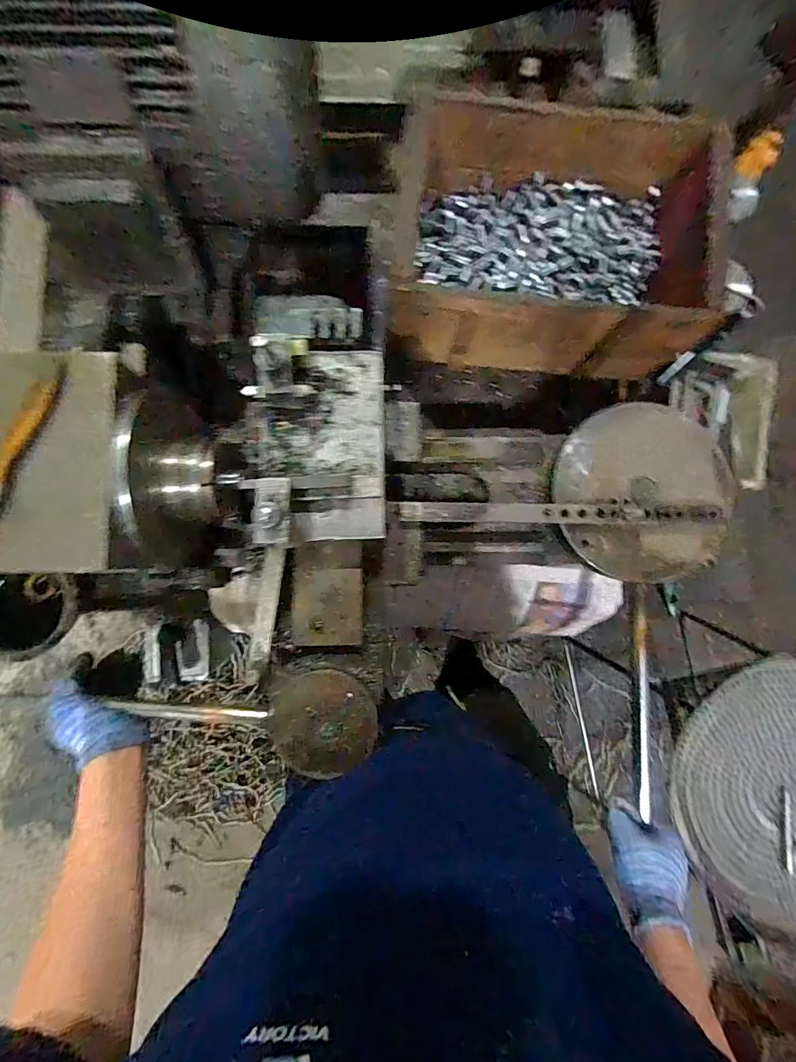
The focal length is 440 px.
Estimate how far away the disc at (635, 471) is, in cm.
47.0
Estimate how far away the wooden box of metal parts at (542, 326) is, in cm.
53.7
